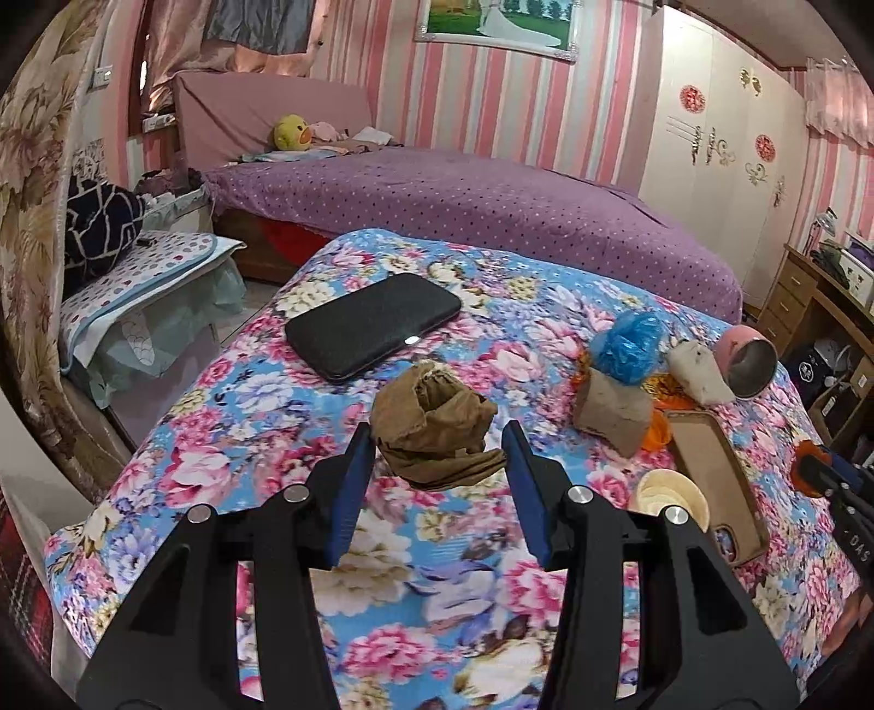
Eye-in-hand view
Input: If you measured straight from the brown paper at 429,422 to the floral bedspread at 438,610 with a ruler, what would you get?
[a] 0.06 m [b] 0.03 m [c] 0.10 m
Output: c
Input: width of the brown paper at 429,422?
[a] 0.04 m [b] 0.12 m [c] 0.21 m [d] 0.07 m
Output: a
